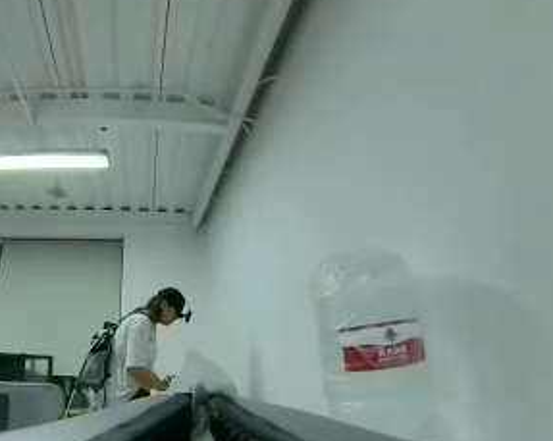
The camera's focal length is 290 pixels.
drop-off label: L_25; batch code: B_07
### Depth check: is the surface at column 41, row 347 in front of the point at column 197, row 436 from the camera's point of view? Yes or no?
no

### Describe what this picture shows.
A low, upward-looking view of a white room shows a large clear plastic bottle with a red and white label near the wall, and a person in a cap and white shirt wearing a backpack and looking down, with dark gripper fingers at the bottom edge.

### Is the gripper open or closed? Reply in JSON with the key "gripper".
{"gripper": "closed"}

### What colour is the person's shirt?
The person's shirt is white.

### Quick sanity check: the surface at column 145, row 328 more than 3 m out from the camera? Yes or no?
no

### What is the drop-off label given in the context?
The drop-off label is L_25.

